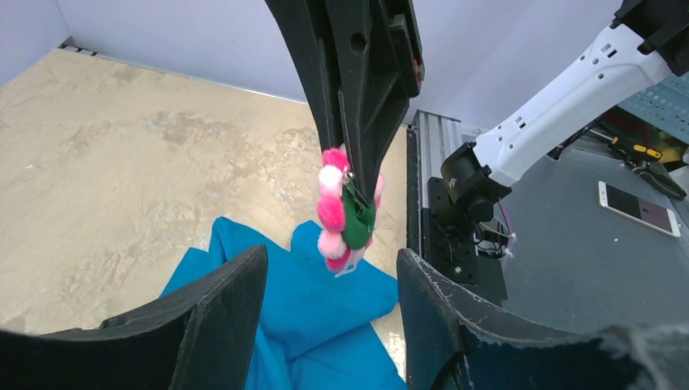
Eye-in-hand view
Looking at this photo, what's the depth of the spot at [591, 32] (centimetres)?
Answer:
60.2
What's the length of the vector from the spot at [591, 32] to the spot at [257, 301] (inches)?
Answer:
28.8
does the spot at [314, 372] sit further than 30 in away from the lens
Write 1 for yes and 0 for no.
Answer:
0
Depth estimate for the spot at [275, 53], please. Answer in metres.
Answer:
0.693
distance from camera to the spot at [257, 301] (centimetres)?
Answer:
12.8
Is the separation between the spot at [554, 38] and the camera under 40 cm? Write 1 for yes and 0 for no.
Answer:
0
